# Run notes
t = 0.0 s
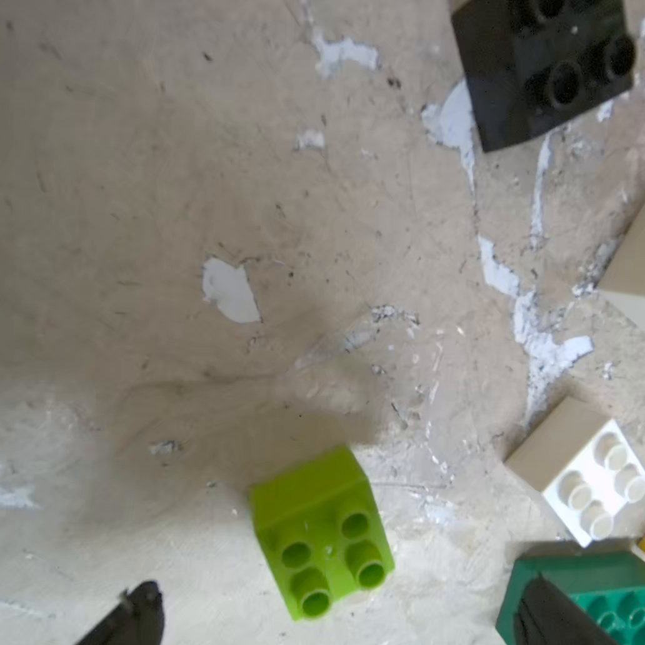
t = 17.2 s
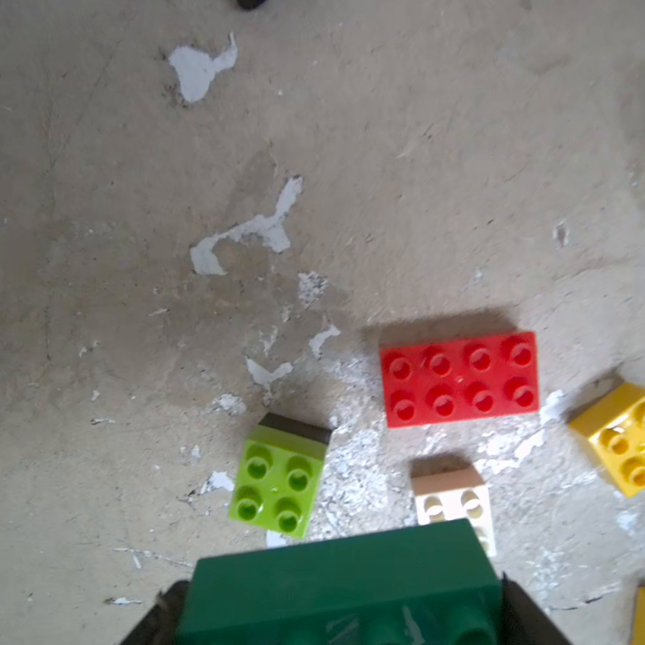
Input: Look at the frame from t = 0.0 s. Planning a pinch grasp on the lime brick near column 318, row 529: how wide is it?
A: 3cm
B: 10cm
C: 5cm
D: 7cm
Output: A
